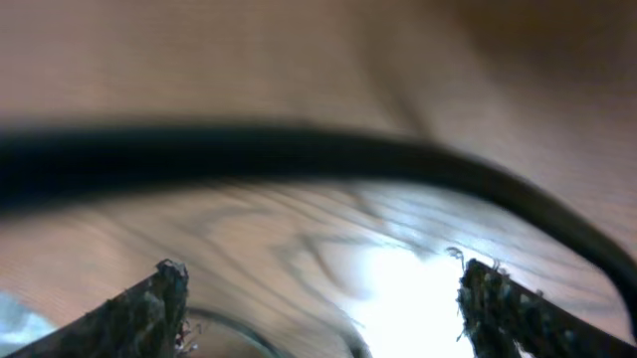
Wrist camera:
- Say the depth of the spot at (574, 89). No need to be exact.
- 16 centimetres
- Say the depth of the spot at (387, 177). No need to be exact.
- 21 centimetres
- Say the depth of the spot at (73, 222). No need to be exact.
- 38 centimetres
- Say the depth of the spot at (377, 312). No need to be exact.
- 23 centimetres
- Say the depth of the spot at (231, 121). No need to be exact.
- 25 centimetres
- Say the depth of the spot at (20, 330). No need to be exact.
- 64 centimetres
